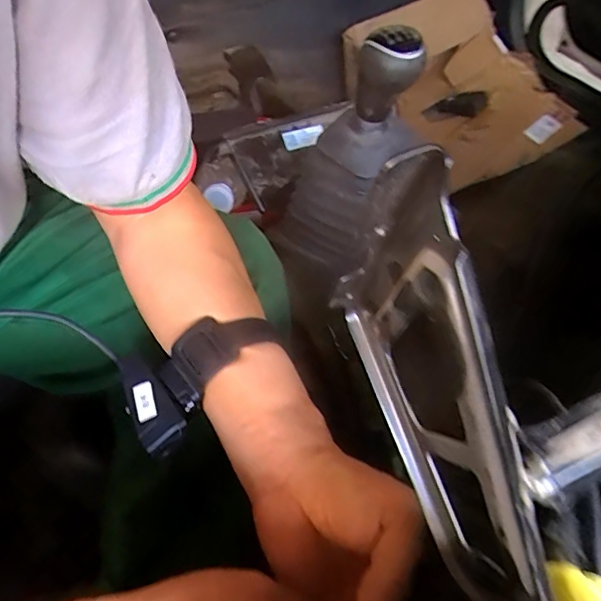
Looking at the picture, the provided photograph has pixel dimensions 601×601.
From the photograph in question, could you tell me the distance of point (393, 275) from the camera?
6.36 inches

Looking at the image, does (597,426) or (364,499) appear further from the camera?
(364,499)

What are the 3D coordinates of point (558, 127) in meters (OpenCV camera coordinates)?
(0.445, -0.299, 0.856)

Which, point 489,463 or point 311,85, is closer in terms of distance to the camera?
point 489,463

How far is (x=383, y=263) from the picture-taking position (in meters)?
0.164

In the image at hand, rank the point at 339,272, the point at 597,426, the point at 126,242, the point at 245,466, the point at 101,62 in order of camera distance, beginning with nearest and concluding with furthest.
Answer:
1. the point at 597,426
2. the point at 101,62
3. the point at 245,466
4. the point at 126,242
5. the point at 339,272

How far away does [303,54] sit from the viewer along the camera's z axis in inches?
41.00

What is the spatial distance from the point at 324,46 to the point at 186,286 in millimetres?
881

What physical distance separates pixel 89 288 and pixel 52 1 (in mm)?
242

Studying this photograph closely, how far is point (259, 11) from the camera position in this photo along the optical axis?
99.7 centimetres

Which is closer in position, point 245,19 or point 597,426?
point 597,426

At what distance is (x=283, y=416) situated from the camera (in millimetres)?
294

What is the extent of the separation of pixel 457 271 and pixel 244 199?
1.608ft

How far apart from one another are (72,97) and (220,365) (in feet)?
0.552

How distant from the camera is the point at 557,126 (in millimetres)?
855

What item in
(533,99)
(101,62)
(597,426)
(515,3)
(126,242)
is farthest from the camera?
(515,3)

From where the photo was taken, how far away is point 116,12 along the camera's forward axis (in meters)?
0.244

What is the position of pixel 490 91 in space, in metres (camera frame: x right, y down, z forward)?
(0.376, -0.414, 0.980)

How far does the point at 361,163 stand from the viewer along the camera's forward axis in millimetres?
441

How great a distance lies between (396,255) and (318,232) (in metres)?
0.352

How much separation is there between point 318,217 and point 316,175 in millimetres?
41

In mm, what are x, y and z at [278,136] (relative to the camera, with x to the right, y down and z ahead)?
(-25, -187, 567)

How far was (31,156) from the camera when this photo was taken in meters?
0.292
